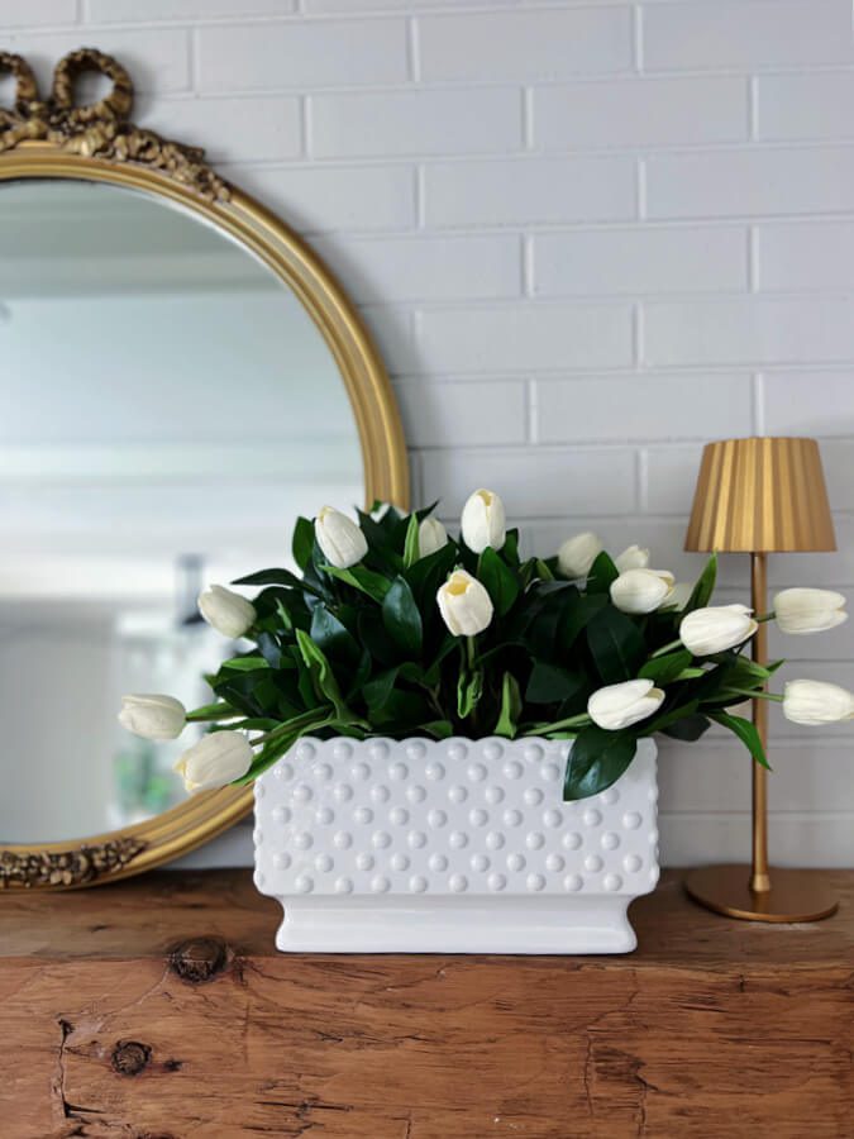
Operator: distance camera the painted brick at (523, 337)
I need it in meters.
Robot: 1.170 m
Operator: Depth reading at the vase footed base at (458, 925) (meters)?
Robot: 0.971 m
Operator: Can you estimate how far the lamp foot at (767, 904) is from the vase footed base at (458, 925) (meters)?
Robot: 0.260 m
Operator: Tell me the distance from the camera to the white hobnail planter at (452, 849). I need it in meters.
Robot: 0.949 m
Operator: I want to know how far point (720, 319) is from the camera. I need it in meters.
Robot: 1.166 m
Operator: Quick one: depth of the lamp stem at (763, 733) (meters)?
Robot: 1.108 m
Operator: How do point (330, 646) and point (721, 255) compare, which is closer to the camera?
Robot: point (330, 646)
